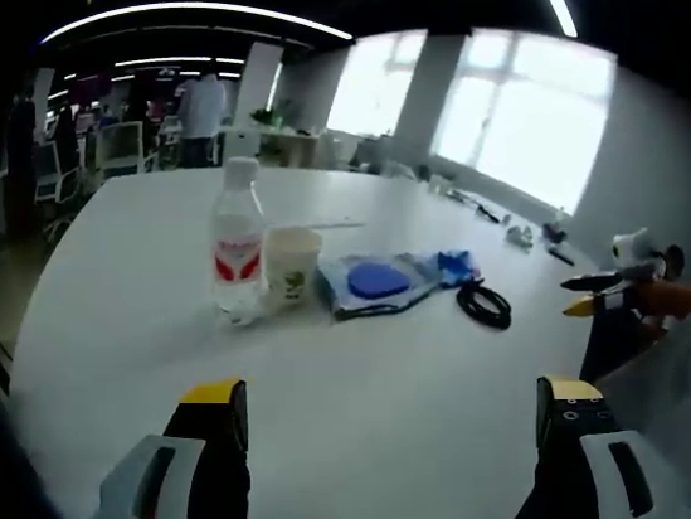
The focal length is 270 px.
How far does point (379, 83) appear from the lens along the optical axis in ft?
10.743

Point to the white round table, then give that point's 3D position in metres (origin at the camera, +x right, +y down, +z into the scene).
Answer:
[370, 401], at (0.021, 0.135, 0.229)

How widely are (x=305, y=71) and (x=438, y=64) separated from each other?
3.533 meters

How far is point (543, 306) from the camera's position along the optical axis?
0.471m

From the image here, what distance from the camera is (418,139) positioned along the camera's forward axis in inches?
112.66

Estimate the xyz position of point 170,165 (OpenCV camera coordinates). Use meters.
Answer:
(-2.124, -1.112, 2.541)

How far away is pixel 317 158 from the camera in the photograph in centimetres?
326.4

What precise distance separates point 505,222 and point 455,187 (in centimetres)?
154.9

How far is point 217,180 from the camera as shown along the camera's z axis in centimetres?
76.7

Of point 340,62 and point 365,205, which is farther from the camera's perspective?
point 340,62

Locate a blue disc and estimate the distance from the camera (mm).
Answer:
(376, 281), 404 mm

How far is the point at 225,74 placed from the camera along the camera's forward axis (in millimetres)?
4159

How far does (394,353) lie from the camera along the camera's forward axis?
0.293 metres

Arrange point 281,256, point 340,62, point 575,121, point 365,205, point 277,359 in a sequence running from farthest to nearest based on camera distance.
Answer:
point 340,62 → point 575,121 → point 365,205 → point 281,256 → point 277,359

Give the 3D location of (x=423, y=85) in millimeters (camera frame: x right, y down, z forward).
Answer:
(868, -2153, 2662)

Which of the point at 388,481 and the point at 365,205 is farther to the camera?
the point at 365,205

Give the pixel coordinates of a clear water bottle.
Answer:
(237, 247)

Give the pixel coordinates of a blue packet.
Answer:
(455, 266)

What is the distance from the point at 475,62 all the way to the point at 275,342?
3.273m

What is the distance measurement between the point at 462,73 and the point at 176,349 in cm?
332.1

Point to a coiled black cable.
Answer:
(485, 305)

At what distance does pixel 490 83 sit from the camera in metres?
2.044

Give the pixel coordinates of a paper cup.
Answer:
(290,265)
